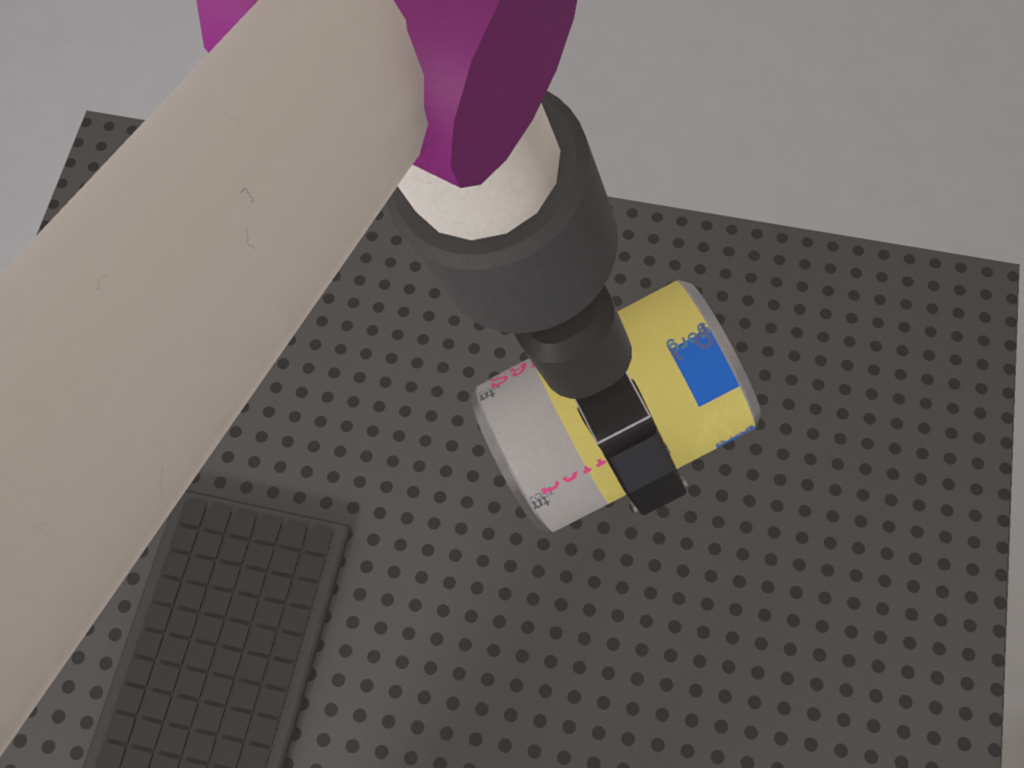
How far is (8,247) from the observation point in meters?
1.76

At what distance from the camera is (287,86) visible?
19.7 cm

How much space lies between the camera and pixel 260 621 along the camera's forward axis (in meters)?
0.80

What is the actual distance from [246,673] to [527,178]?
589 mm

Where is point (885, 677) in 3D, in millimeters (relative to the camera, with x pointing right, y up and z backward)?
(259, -204, -799)

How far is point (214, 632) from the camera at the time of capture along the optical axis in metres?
0.80

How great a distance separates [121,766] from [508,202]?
2.041 feet

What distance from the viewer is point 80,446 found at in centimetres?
15.7

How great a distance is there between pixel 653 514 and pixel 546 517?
1.191 ft

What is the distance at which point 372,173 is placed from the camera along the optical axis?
20.8cm

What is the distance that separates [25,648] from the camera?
15.1cm

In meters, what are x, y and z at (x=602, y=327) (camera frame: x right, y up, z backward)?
(0.027, 0.017, -0.348)

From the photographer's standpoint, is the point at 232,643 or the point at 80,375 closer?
the point at 80,375

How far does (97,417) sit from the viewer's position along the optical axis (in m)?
0.16

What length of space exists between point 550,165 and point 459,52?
0.08m

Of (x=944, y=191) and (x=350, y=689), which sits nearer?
(x=350, y=689)

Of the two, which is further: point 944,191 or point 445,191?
point 944,191

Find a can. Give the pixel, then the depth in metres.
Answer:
[671,383], 0.478 metres
